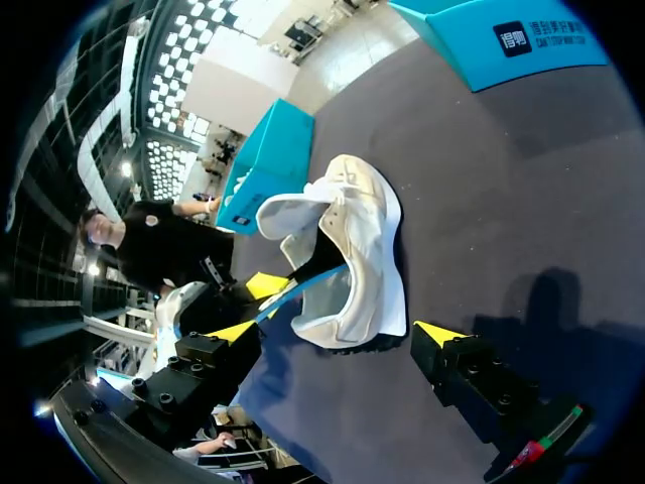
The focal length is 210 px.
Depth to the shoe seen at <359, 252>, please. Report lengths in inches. roughly 8.3 in
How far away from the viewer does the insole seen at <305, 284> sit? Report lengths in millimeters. roughly 204 mm
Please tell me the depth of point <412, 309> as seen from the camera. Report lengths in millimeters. roughly 230 mm
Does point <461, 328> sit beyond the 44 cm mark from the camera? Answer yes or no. no
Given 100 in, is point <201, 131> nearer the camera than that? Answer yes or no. no
